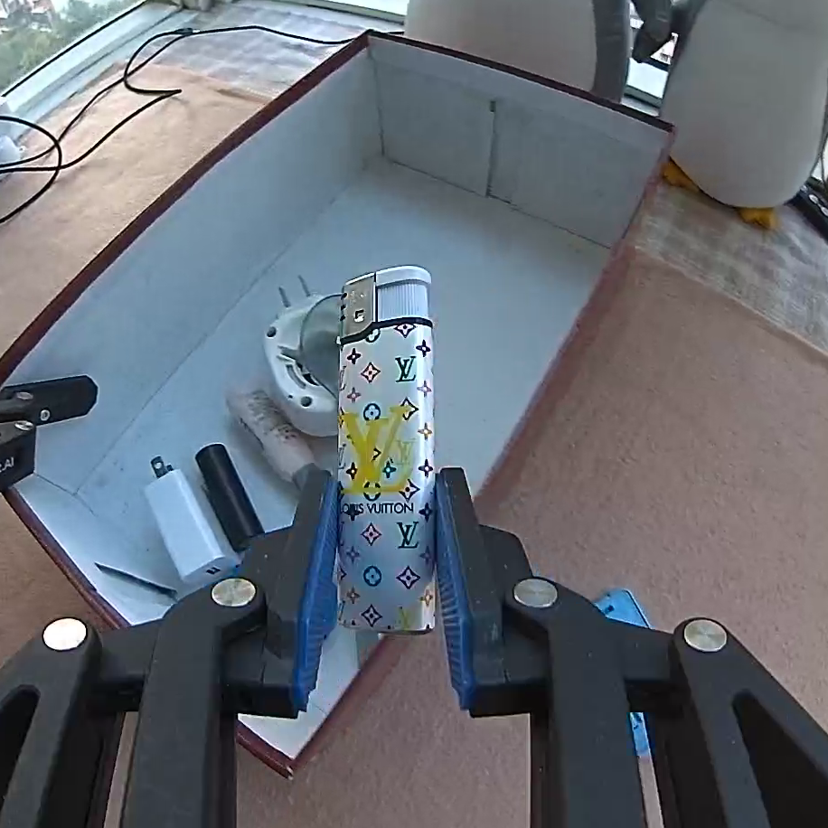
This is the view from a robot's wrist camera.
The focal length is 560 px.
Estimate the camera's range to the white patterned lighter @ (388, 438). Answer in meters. about 0.119 m
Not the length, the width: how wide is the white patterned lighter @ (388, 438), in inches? about 0.8 in
